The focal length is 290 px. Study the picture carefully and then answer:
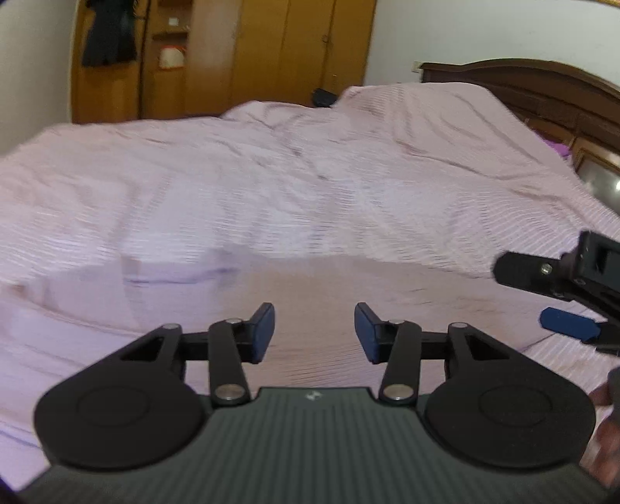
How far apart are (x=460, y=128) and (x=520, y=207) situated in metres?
0.522

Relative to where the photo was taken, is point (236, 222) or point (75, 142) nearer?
point (236, 222)

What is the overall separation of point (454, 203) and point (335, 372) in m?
0.412

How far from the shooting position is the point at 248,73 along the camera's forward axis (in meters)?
2.242

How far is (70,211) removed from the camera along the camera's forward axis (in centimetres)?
34.0

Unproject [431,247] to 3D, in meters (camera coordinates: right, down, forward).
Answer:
(0.173, 0.007, 0.400)

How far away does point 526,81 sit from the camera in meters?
1.008

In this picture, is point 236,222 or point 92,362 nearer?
point 92,362

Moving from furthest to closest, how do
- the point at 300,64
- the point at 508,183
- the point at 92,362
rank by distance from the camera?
the point at 300,64
the point at 508,183
the point at 92,362

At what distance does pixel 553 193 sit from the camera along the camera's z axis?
558 millimetres

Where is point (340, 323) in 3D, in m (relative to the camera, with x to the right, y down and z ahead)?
(0.024, 0.073, 0.254)

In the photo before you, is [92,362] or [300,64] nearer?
[92,362]

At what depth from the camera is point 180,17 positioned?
2097 mm

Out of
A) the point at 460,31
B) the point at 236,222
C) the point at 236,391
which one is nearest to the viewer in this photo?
the point at 236,391

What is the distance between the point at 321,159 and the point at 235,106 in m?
2.087

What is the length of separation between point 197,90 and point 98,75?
1.388 m

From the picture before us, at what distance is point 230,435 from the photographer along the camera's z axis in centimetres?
4.9

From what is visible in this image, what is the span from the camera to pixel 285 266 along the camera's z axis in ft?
1.035

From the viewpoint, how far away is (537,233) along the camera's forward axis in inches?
16.82

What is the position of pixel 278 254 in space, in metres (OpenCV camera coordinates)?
(-0.041, 0.014, 0.337)

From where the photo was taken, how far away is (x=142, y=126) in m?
0.937

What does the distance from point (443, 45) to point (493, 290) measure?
2074 mm

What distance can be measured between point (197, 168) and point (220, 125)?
0.515 metres
